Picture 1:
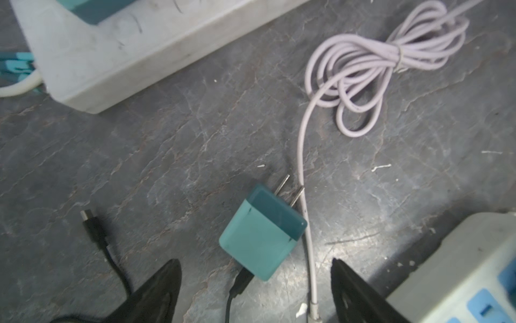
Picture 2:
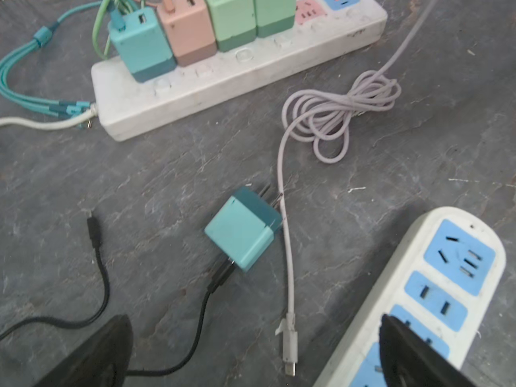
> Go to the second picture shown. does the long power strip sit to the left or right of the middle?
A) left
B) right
B
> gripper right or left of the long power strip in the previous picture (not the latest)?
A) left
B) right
B
